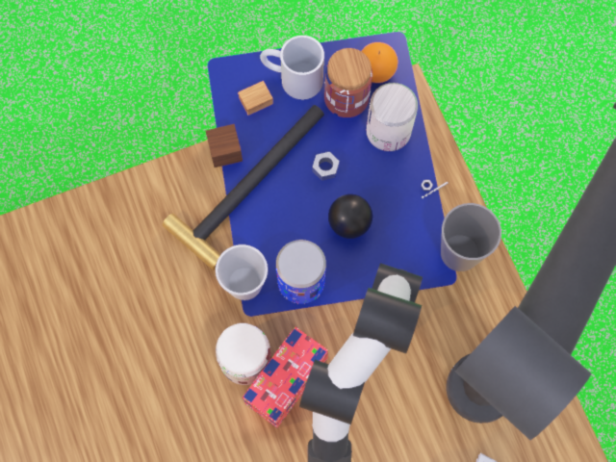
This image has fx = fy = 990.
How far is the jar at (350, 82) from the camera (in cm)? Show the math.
True span ~ 7.1 cm
Endpoints: (326, 81), (371, 84)
Span in the image = sqrt((371 - 326)**2 + (84 - 81)**2) = 45 px
Distance = focal length * true span / span in the image = 990 * 7.1 / 45 = 156.2 cm
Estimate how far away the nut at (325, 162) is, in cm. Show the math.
True span ~ 4.4 cm
Endpoints: (325, 153), (325, 179)
Span in the image = 179 - 153 = 26 px
Distance = focal length * true span / span in the image = 990 * 4.4 / 26 = 167.5 cm
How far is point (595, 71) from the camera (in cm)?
238.6
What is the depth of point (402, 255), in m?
1.582
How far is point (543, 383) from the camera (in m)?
0.828
